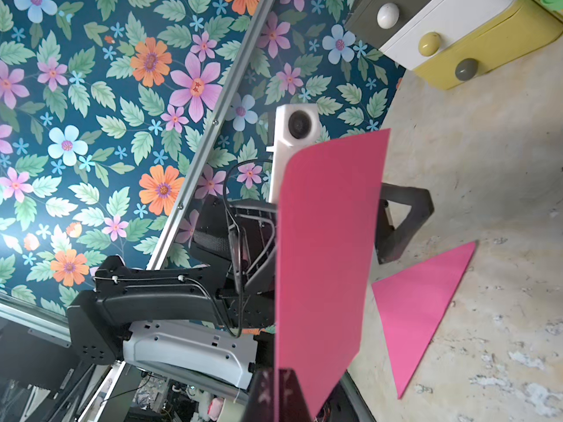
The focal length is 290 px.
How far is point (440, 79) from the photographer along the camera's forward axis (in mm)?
512

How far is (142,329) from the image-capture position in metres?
0.41

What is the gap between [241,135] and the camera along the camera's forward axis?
739 millimetres

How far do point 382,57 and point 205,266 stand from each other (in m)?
0.70

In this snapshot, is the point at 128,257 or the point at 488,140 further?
the point at 128,257

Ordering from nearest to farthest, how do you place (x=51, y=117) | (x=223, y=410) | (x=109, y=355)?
(x=109, y=355) → (x=51, y=117) → (x=223, y=410)

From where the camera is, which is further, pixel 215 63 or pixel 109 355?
pixel 215 63

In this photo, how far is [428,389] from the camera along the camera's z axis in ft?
1.10

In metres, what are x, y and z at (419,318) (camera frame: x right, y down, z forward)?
(0.177, 0.131, 0.386)

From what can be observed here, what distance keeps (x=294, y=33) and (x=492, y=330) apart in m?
0.69

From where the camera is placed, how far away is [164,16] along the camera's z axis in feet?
2.15

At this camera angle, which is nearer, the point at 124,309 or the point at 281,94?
the point at 124,309

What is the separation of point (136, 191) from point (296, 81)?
473 mm

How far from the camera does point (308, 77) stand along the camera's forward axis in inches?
29.50

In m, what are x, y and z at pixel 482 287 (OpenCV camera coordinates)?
(0.217, 0.078, 0.327)

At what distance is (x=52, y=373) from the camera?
31.39 inches

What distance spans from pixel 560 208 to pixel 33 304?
3.252ft

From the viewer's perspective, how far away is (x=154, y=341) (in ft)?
1.32

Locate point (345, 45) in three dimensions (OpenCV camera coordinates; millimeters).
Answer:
(159, -387, 755)

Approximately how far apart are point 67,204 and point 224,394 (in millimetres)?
603

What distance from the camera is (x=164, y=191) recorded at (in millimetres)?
714

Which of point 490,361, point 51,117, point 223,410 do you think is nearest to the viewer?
point 490,361

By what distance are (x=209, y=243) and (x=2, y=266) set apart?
705 mm
